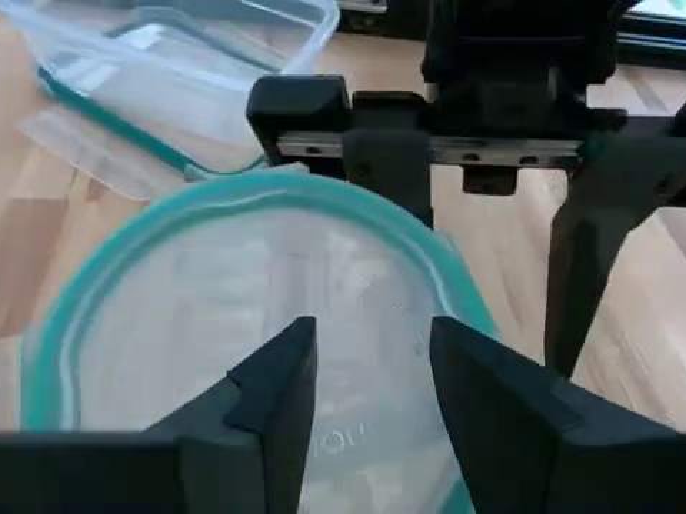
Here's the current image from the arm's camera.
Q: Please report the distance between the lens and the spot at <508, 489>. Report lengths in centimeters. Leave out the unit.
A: 7.1
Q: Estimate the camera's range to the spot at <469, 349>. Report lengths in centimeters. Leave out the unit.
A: 8.6
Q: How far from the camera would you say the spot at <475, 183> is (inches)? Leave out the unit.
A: 7.3
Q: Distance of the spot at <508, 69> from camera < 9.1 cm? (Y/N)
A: N
